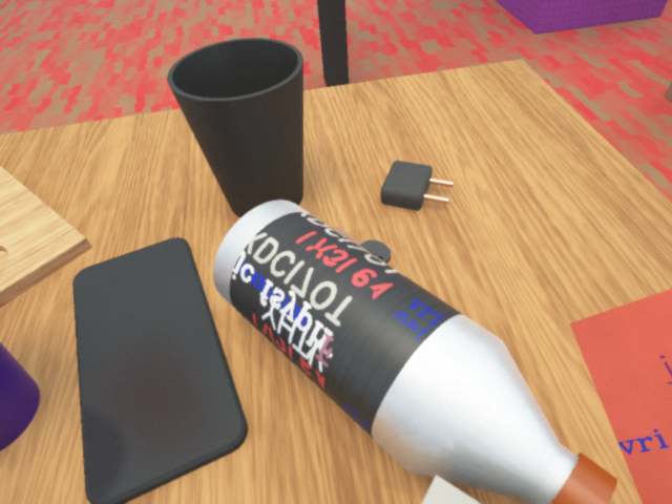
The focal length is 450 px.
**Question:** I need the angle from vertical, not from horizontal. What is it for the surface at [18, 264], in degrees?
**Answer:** 90

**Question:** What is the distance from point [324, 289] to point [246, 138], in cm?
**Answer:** 11.7

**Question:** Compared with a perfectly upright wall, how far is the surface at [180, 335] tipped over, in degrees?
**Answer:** 90

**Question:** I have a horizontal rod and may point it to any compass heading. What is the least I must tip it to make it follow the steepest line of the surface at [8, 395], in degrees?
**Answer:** 84

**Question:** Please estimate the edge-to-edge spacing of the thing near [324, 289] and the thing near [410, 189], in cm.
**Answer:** 7.2

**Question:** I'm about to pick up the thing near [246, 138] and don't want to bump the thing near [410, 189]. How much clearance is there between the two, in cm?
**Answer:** 5.8

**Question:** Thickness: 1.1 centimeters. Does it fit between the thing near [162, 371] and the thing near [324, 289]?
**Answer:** Yes

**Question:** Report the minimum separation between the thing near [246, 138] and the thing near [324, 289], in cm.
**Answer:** 4.3

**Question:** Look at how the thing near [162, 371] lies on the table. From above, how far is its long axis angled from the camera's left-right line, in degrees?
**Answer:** 65

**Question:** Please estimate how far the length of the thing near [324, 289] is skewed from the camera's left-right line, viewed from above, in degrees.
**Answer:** 45

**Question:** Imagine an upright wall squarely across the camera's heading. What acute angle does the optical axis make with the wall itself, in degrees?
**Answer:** 43

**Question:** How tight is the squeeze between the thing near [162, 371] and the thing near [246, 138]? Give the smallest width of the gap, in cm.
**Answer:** 4.1

